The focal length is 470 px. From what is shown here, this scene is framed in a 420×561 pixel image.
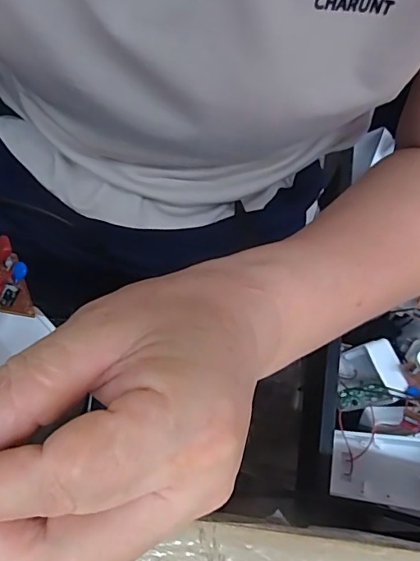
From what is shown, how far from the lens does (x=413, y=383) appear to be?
0.43 metres

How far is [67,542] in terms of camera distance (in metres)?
0.11

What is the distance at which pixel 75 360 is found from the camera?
0.12 metres

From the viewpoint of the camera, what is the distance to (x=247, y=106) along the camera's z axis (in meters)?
0.23

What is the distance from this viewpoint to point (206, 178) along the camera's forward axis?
31.8 cm

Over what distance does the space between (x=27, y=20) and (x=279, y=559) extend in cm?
26.6

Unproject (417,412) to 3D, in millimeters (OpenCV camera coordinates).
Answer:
(176, 119, 431)

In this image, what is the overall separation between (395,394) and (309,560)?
0.25m

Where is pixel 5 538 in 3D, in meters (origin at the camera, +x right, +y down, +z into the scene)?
(-0.051, 0.064, 0.105)

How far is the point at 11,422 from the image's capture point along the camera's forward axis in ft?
0.38

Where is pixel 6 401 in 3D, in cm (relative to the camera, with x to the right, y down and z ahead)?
(-5.5, 3.2, 11.6)

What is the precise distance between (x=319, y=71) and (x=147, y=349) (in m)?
0.16

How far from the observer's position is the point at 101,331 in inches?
5.08

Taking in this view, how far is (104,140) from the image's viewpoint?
280 millimetres

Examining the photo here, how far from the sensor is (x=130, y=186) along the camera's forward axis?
325 mm
